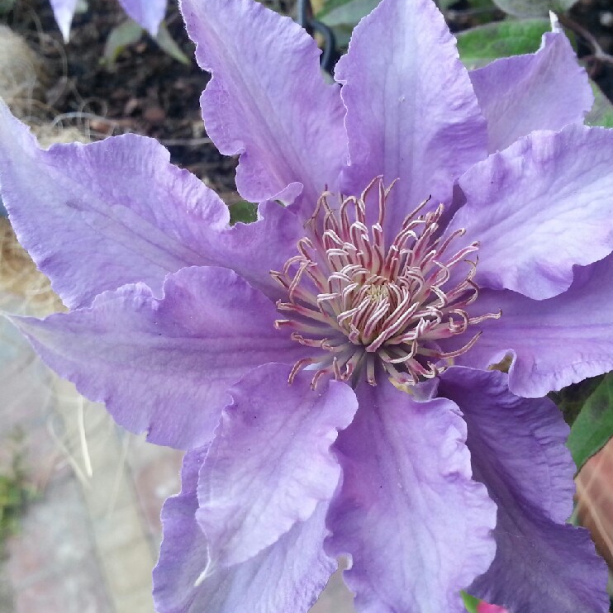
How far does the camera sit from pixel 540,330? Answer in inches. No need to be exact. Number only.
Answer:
9
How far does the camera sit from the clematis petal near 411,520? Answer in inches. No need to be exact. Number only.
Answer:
9
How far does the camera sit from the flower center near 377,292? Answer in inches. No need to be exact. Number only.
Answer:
10
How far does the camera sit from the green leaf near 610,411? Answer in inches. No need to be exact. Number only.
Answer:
11
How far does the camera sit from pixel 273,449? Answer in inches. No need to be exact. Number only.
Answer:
9
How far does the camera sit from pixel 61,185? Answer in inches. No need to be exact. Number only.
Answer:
9
